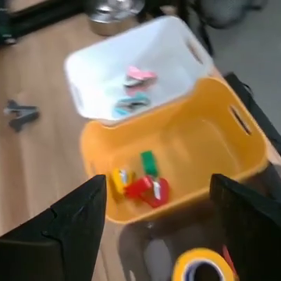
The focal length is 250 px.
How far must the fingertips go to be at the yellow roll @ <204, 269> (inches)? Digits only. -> 8.2
